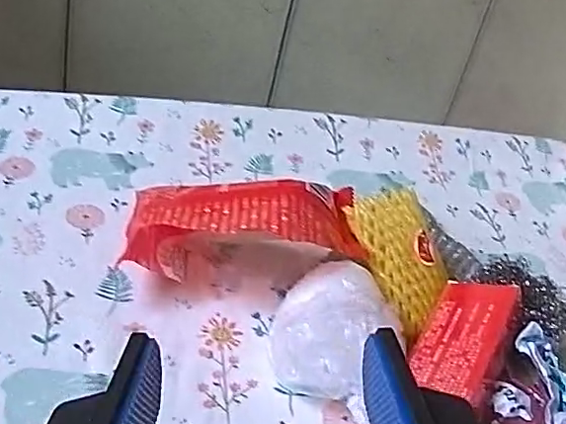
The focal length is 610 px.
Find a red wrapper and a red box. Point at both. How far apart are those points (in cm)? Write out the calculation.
Red wrapper: pixel (273, 208), depth ≈ 28.5 cm
Red box: pixel (459, 346), depth ≈ 26.3 cm
Offset across the image ≈ 10.6 cm
Depth offset = 28.5 - 26.3 = 2.2 cm
Straight-line distance = √(offset across the image² + depth offset²) = √(10.6² + 2.2²) = 10.8 cm
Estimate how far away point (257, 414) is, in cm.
26.5
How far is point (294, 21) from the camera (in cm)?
107.0
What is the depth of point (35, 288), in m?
0.292
